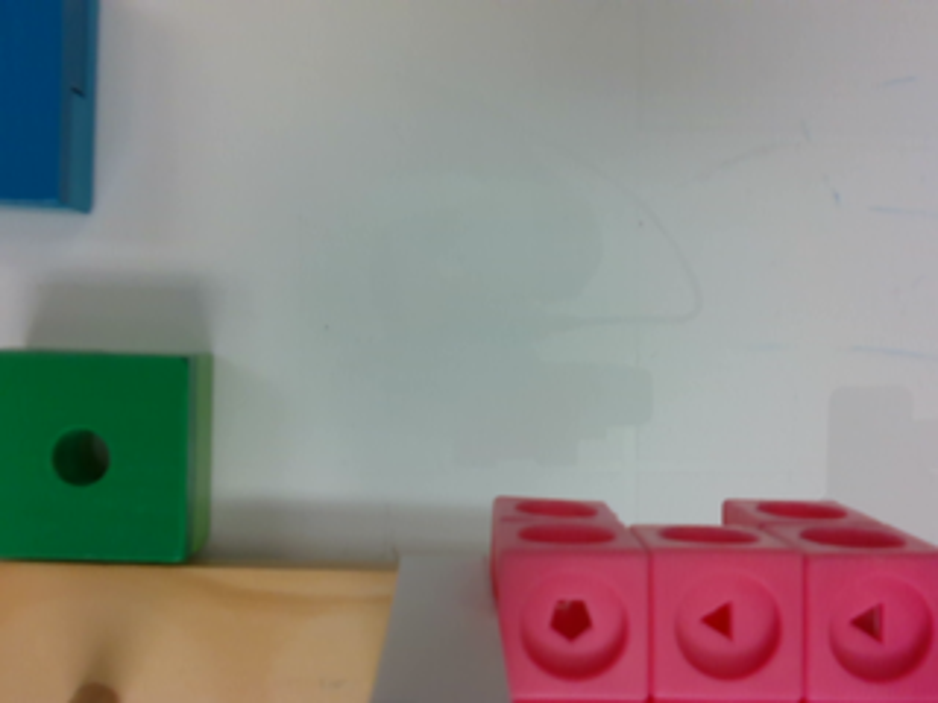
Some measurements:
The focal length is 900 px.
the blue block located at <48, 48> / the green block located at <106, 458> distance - 4.8 in
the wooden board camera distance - 10.7 in
